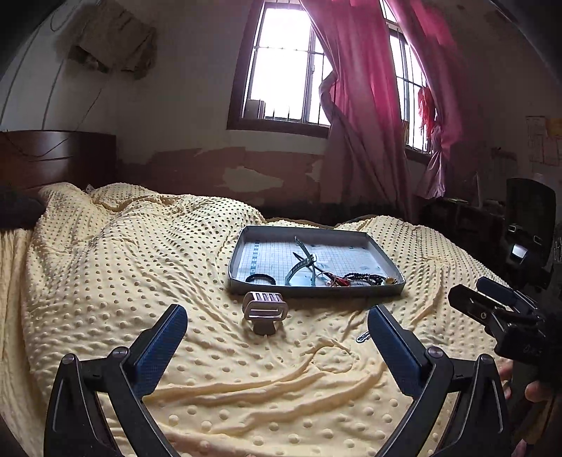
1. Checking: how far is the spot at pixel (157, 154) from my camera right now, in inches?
48.1 inches
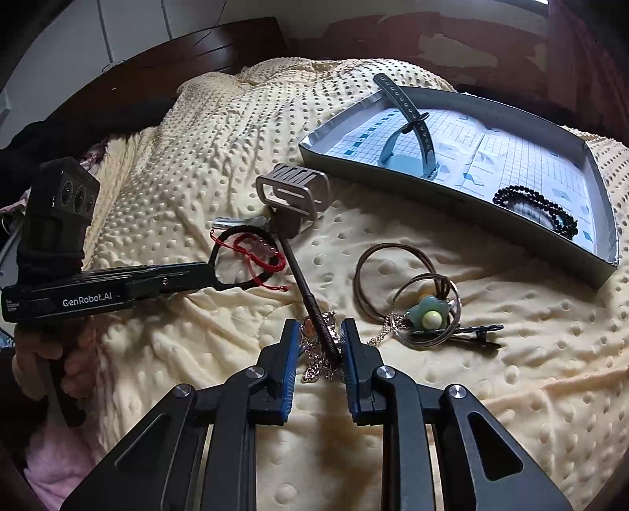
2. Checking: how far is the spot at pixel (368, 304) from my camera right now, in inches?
5.7 inches
